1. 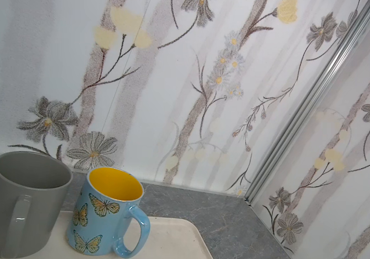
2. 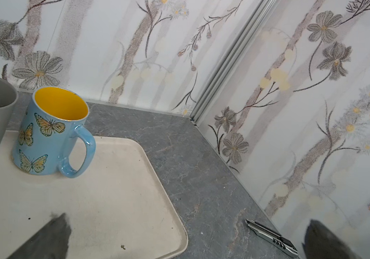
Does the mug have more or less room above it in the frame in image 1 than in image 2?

More.

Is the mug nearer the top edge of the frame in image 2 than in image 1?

Yes.

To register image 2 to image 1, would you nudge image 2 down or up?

Down.

